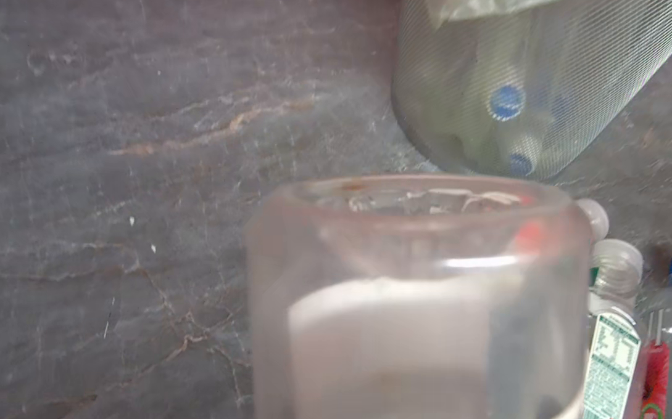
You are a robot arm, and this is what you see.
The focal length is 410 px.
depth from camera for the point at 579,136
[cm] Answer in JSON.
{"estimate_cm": 31.5}
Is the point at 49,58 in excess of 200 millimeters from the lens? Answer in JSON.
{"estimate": true}
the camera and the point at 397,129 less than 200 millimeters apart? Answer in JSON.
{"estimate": false}
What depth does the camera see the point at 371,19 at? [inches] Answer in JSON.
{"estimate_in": 19.2}
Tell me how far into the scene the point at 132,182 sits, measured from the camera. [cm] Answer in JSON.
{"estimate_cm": 37.0}
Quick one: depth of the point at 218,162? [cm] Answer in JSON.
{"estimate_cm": 38.2}
